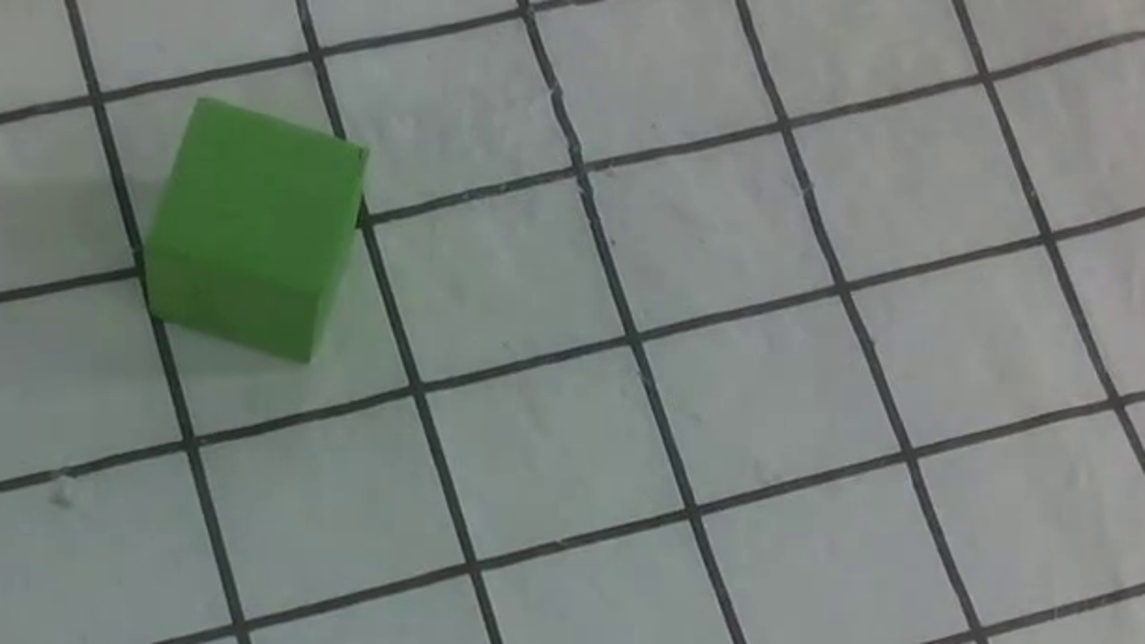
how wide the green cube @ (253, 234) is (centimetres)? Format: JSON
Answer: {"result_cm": 3.7}
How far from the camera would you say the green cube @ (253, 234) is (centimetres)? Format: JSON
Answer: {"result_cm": 32.4}
